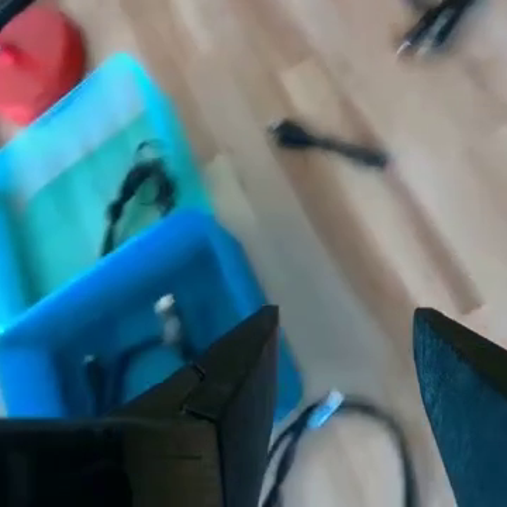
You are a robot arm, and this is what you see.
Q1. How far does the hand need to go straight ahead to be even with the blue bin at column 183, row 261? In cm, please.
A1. 31.7

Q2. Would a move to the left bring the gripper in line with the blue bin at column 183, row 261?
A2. yes

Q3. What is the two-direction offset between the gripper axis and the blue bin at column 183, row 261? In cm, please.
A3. left by 13.4 and down by 9.8

